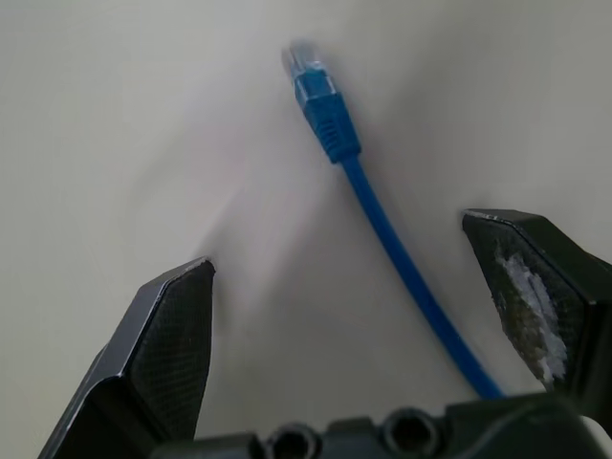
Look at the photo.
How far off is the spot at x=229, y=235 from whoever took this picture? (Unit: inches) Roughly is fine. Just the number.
4
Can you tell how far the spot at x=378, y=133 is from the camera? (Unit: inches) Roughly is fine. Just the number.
4
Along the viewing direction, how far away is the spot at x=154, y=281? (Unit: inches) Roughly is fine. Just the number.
3
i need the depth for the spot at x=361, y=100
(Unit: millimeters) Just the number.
108
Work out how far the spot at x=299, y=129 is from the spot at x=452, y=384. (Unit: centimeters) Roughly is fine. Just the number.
8
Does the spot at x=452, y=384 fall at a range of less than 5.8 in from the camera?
yes
